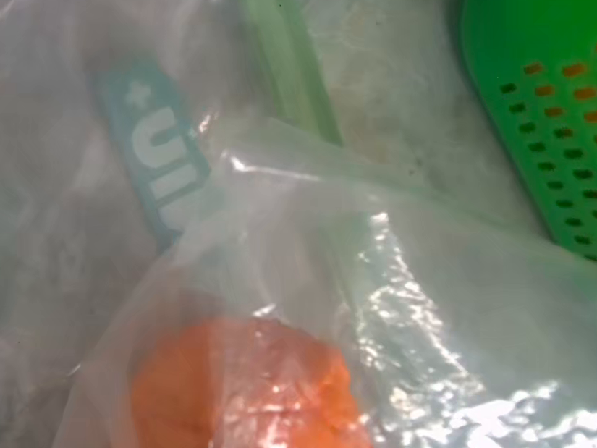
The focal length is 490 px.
Prompt: Depth-wise, which is further back, the point at (295, 13) or the point at (58, 21)?
A: the point at (295, 13)
B: the point at (58, 21)
Response: A: the point at (295, 13)

Prompt: Of the point at (566, 85) and the point at (30, 368), which is a longer way from the camera?
A: the point at (30, 368)
B: the point at (566, 85)
Response: B: the point at (566, 85)

Prompt: What's the range from the camera to the point at (228, 422)?
A: 0.056 m
B: 0.103 m
Response: B: 0.103 m

Prompt: depth from camera for the point at (72, 52)
A: 0.139 m
B: 0.026 m
C: 0.046 m
D: 0.079 m
Response: A: 0.139 m

Prompt: What's the depth to the point at (111, 74)?
A: 0.144 m
B: 0.099 m
Response: A: 0.144 m

Prompt: Please estimate how far the point at (72, 52) lies from the point at (566, 85).
A: 0.148 m
B: 0.293 m
Response: A: 0.148 m

Prompt: If you stretched a string from the point at (228, 422) straight to the point at (58, 21), how long would it be?
A: 0.495 m
B: 0.242 m
C: 0.118 m
Response: C: 0.118 m

